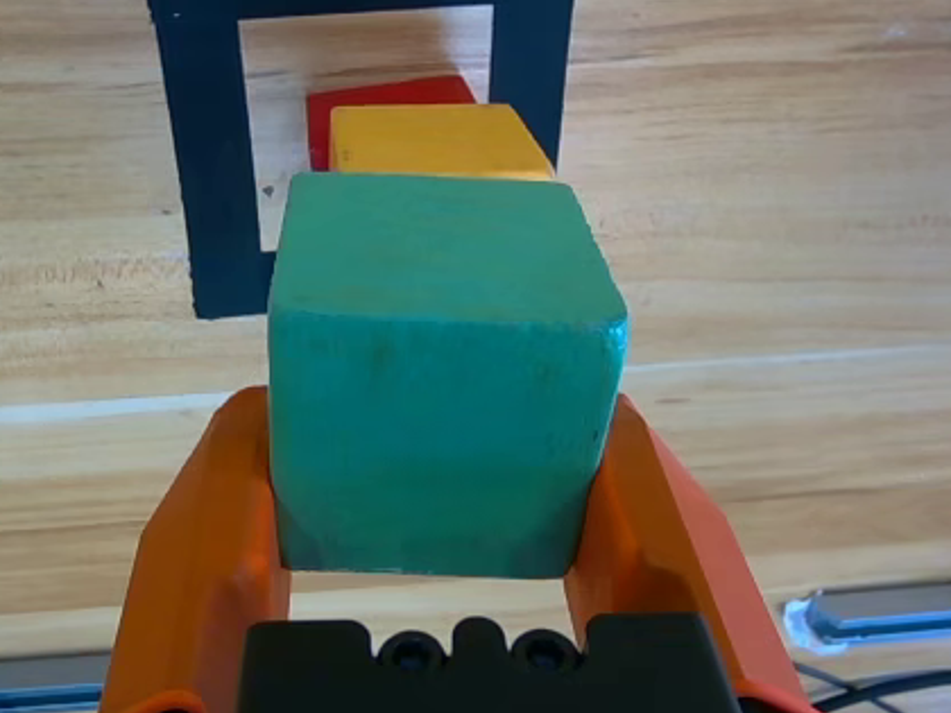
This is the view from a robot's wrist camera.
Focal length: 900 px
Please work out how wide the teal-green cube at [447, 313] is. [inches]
1.5 in.

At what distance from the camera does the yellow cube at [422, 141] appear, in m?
0.166 m.

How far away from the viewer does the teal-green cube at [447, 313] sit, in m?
0.096 m.

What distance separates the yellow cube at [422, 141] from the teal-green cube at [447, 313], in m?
0.079 m.

